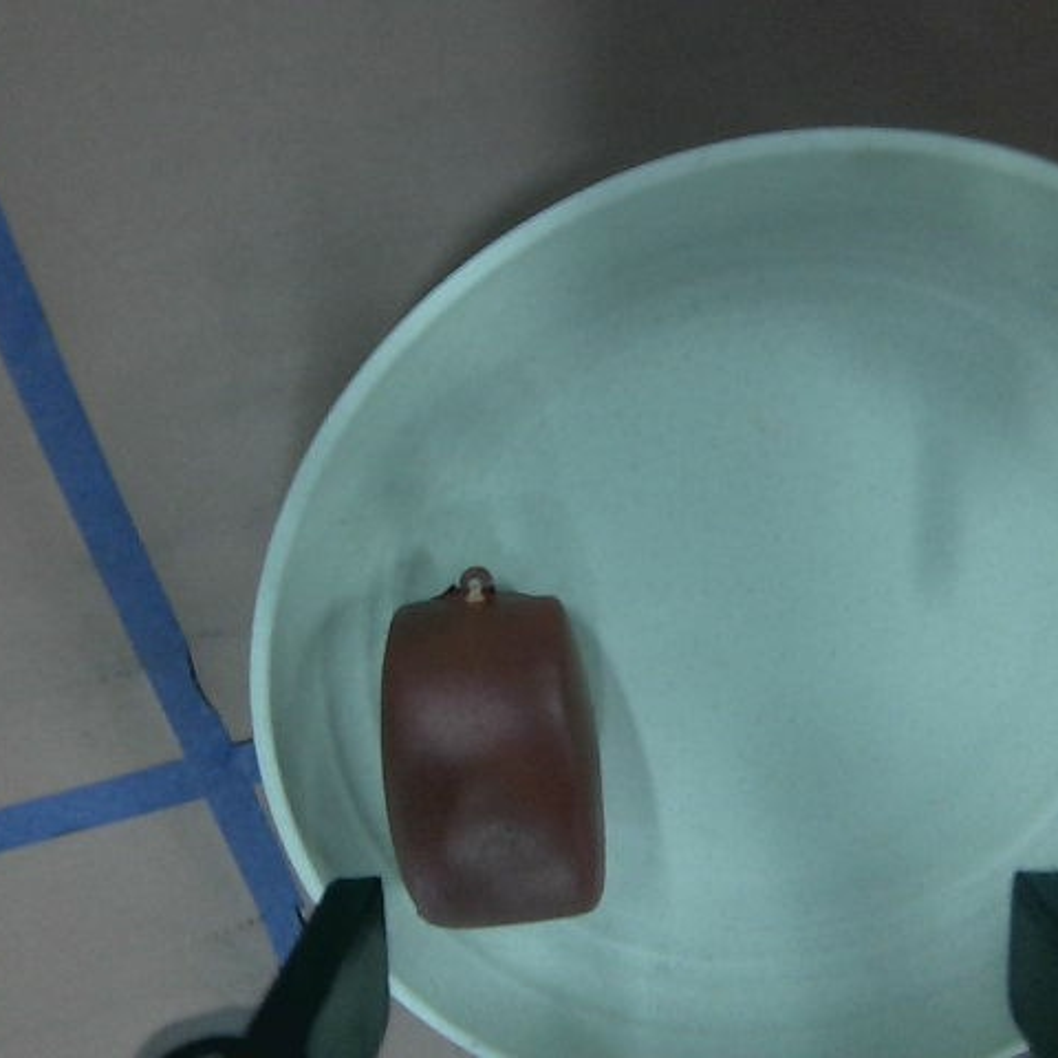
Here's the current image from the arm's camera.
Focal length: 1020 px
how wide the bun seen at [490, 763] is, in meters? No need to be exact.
Best guess: 0.04 m.
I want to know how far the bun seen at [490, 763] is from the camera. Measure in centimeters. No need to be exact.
About 17 cm from the camera.
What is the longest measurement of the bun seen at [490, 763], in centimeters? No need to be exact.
About 6 cm.
